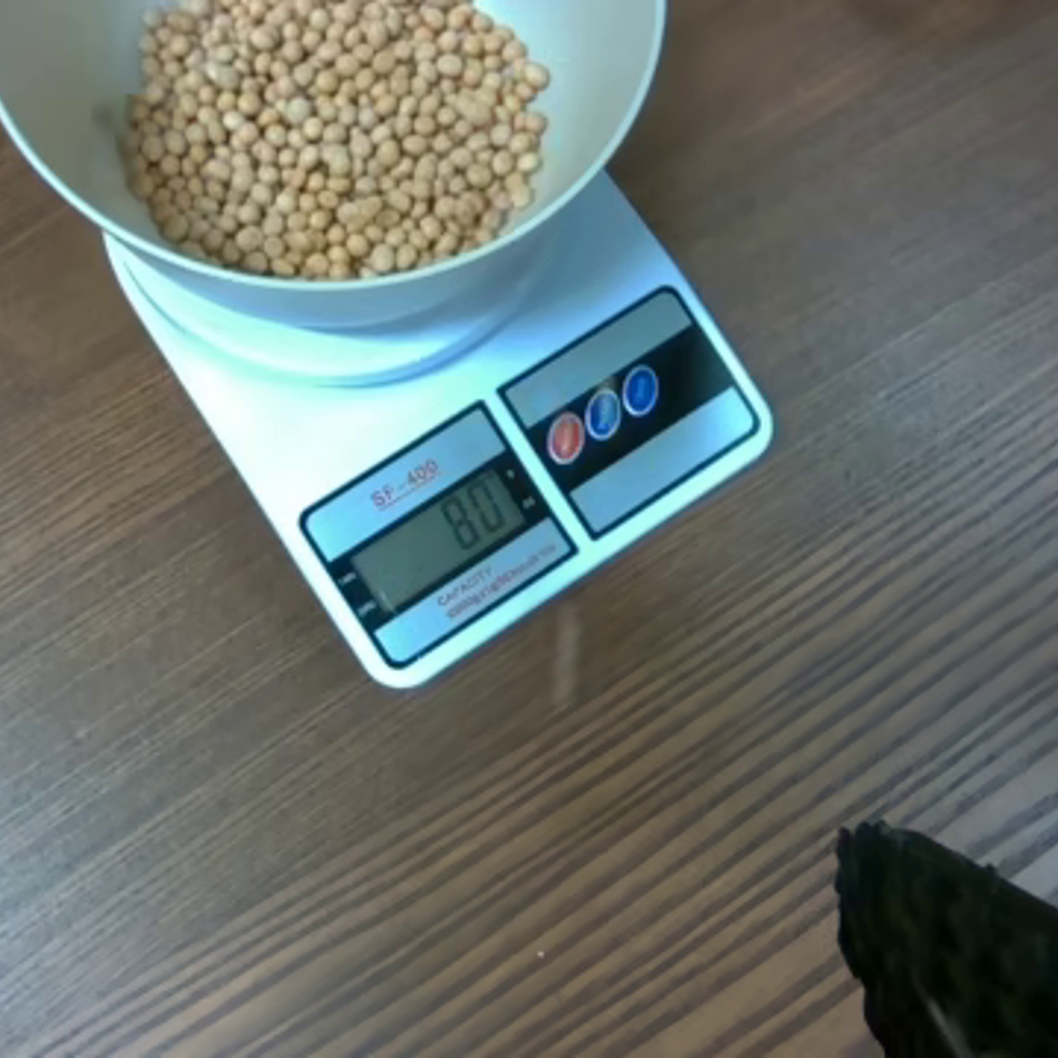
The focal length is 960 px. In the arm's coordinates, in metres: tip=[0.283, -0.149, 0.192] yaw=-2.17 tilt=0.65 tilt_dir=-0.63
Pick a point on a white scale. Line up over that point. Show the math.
White scale: at (548, 412)
Going straight down, the gripper lands at: (403, 766)
Offset right in the picture ~ 0.043 m
Offset up in the picture ~ 0.108 m
Picture right, in the arm's axes = (cos(yaw), sin(yaw)) = (cos(-2.17), sin(-2.17)) = (-0.564, -0.826)
Picture up, in the arm's axes = (-sin(yaw), cos(yaw)) = (0.826, -0.564)
Move = offset right * picture right + offset up * picture up = 0.043 * (-0.564, -0.826) + 0.108 * (0.826, -0.564) = (0.065, -0.096) m
Goal = tip + move = (0.283, -0.149) + (0.065, -0.096) = (0.348, -0.245) m
Length of the move = sqrt(0.065**2 + (-0.096)**2) = 0.116 m
Lined up before moving (within 0.02 m)? 0.116 >= 0.02, so no
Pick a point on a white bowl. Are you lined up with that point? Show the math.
White bowl: at (57, 45)
Going straight down, the gripper lands at: (403, 766)
Offset right in the picture ~ -0.092 m
Offset up in the picture ~ 0.184 m
Picture right, in the arm's axes = (cos(yaw), sin(yaw)) = (cos(-2.17), sin(-2.17)) = (-0.564, -0.826)
Picture up, in the arm's axes = (-sin(yaw), cos(yaw)) = (0.826, -0.564)
Move = offset right * picture right + offset up * picture up = -0.092 * (-0.564, -0.826) + 0.184 * (0.826, -0.564) = (0.204, -0.028) m
Goal = tip + move = (0.283, -0.149) + (0.204, -0.028) = (0.487, -0.177) m
Length of the move = sqrt(0.204**2 + (-0.028)**2) = 0.206 m
Lined up (within 0.02 m)? 0.206 >= 0.02, so no
